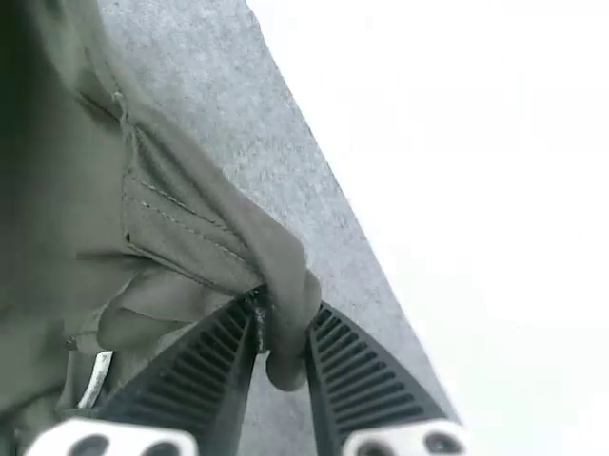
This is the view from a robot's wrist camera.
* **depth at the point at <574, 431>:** 41 centimeters.
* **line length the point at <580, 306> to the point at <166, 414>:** 38 centimeters.
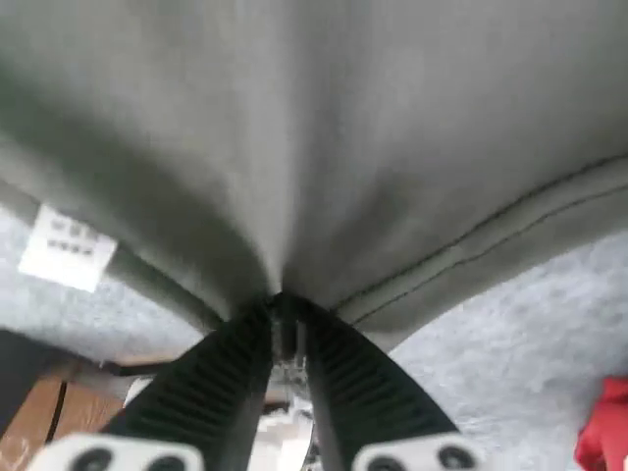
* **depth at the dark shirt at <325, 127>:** 10 centimeters.
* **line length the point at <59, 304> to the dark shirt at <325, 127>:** 15 centimeters.
